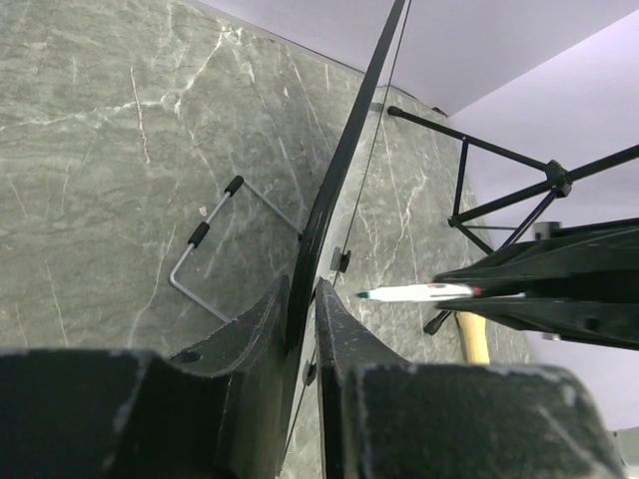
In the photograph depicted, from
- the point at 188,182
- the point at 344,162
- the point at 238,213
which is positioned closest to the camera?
the point at 344,162

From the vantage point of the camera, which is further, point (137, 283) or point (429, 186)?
point (429, 186)

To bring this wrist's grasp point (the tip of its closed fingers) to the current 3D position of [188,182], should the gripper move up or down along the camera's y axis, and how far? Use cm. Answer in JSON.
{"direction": "up", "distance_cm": 7.7}

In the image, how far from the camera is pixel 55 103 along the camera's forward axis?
320mm

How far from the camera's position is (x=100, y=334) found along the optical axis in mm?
289

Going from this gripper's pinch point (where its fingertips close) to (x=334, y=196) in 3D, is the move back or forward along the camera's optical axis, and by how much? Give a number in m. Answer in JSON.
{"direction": "back", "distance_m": 0.033}

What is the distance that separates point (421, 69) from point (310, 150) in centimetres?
44.0

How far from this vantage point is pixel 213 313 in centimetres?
36.0

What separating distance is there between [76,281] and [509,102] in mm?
996

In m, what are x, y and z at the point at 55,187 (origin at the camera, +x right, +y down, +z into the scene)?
(-0.204, -0.043, 0.300)

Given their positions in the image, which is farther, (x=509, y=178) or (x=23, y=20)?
(x=509, y=178)

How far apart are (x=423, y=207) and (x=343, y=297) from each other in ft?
1.089

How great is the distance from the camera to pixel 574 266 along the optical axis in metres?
0.211

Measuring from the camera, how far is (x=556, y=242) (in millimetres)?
239

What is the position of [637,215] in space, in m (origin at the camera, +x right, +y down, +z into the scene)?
(0.658, -0.056, 0.796)

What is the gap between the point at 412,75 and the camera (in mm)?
850

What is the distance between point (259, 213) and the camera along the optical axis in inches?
17.40

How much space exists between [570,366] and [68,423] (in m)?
1.081

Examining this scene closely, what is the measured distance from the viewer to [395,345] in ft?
1.778

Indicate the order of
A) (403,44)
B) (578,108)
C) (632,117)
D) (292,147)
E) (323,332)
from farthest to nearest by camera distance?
(578,108), (632,117), (403,44), (292,147), (323,332)

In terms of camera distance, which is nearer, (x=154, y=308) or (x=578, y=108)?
(x=154, y=308)

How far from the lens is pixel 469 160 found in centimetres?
102.0

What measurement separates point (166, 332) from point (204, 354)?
0.900 feet

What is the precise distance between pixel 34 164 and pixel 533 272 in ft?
1.166

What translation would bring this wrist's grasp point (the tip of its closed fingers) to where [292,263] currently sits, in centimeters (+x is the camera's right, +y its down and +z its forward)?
(-2.4, 0.8, 30.3)

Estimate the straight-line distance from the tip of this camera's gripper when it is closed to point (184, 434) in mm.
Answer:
103

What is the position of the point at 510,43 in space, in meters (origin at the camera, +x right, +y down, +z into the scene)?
(0.402, -0.415, 0.808)
